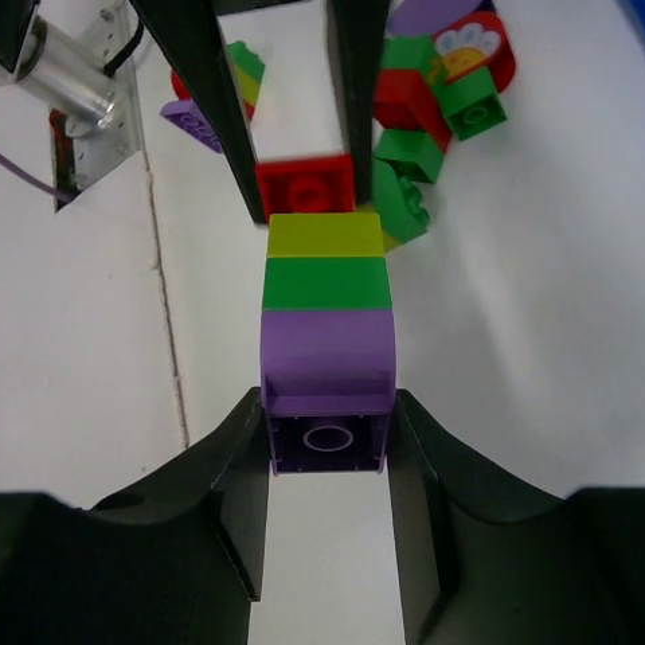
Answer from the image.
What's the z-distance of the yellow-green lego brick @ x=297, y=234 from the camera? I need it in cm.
14.6 cm.
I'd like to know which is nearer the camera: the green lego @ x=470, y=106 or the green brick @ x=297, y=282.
The green brick.
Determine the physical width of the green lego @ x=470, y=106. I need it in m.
0.032 m.
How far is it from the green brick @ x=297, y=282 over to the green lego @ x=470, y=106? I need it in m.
0.229 m.
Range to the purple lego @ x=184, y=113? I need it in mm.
390 mm.
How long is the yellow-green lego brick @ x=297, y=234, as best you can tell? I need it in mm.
31 mm.
